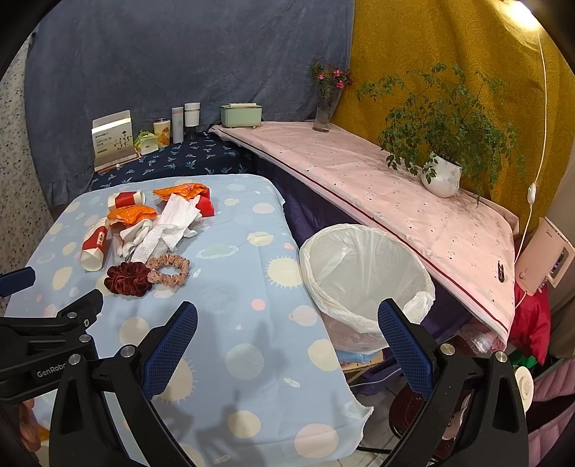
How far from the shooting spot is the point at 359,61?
85.0 centimetres

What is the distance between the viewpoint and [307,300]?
0.319 m

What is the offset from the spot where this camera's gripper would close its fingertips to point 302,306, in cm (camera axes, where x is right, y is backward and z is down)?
(1.8, -18.0, 5.7)

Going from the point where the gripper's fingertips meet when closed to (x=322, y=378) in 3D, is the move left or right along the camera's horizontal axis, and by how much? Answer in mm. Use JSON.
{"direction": "right", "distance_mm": 39}

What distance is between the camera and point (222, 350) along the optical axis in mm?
244

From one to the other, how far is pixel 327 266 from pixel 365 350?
22.3 centimetres

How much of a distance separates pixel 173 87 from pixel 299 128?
731mm

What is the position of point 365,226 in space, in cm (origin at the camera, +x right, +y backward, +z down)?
(16.6, -46.6, -3.4)

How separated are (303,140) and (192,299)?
0.844 meters

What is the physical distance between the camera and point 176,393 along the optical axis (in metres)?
0.188

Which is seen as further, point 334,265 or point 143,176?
point 143,176

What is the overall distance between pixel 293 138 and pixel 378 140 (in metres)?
0.520

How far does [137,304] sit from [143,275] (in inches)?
1.84

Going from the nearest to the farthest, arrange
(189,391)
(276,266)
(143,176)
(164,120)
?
(189,391)
(276,266)
(143,176)
(164,120)

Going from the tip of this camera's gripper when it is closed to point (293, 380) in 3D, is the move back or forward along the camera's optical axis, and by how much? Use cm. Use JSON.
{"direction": "forward", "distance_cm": 9.6}

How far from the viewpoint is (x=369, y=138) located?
1121 millimetres

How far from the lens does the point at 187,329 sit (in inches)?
3.78

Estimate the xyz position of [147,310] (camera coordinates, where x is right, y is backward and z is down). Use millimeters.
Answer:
(-205, -263, 99)

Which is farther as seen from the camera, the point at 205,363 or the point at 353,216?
the point at 353,216

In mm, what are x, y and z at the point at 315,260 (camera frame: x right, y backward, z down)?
(53, -442, 38)

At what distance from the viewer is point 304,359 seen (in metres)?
0.248

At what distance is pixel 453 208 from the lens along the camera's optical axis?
1.997ft

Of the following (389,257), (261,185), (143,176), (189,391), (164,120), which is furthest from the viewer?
(164,120)

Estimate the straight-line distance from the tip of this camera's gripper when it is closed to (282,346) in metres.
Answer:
0.161

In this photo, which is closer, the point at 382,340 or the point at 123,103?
the point at 382,340

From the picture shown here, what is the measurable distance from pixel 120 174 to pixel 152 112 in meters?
0.405

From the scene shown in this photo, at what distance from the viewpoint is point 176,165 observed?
73.4cm
